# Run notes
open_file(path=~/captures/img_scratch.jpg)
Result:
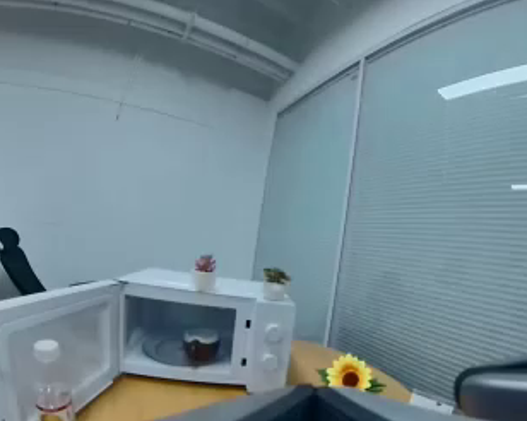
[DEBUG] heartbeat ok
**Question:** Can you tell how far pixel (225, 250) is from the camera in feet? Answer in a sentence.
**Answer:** The distance between the lens and pixel (225, 250) is 7.9 feet.

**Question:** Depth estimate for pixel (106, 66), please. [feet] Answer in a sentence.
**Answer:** Judging by eye, pixel (106, 66) is 7.1 feet from the camera.

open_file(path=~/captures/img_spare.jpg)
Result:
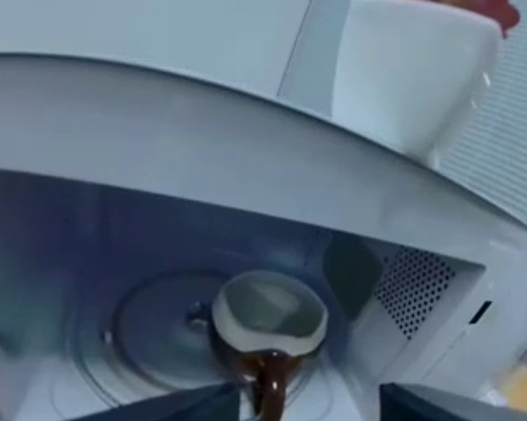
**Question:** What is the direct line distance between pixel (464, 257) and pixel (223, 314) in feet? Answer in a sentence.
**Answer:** Pixel (223, 314) lies at a distance from pixel (464, 257) of about 0.5 feet.

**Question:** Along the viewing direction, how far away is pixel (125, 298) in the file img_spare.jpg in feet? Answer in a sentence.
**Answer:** The depth at pixel (125, 298) in the file img_spare.jpg is 0.8 feet.

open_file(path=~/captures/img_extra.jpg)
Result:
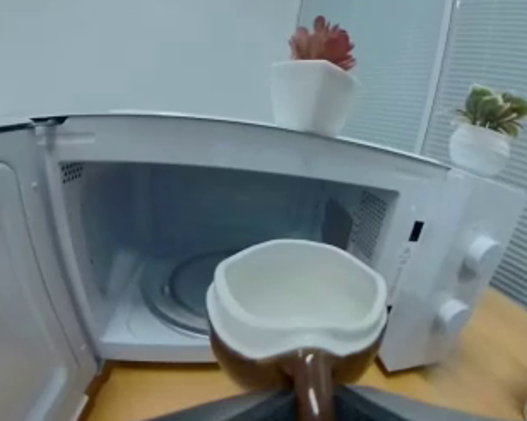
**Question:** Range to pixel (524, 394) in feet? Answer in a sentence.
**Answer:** The camera is separated from pixel (524, 394) by 0.6 feet.

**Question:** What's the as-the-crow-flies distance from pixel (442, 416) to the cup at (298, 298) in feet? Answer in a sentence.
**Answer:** The actual distance between pixel (442, 416) and the cup at (298, 298) is close to 0.3 feet.

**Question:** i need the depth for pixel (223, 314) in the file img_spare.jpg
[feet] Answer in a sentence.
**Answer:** From where the picture was taken, pixel (223, 314) in the file img_spare.jpg is about 0.6 feet away.

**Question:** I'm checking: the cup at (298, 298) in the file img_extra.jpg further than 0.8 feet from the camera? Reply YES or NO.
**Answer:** NO.

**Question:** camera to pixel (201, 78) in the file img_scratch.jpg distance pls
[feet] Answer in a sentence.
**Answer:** Looking through the camera, pixel (201, 78) in the file img_scratch.jpg is about 8.4 feet away.

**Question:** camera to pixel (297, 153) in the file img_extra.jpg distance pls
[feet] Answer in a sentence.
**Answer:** The picture puts pixel (297, 153) in the file img_extra.jpg at a depth of 0.6 feet.

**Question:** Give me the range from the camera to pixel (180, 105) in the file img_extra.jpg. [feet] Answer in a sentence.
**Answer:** Judging by eye, pixel (180, 105) in the file img_extra.jpg is 5.6 feet from the camera.

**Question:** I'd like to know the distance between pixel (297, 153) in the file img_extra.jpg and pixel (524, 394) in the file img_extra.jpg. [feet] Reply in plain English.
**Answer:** Straight-line distance, pixel (297, 153) in the file img_extra.jpg to pixel (524, 394) in the file img_extra.jpg: 1.5 feet.

